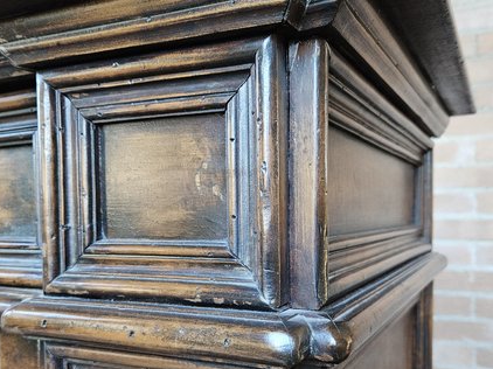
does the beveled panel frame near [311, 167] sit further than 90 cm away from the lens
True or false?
false

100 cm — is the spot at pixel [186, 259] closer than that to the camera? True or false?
true

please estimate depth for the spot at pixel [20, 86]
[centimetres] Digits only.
58.8

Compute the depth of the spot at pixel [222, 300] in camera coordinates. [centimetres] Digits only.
49.8

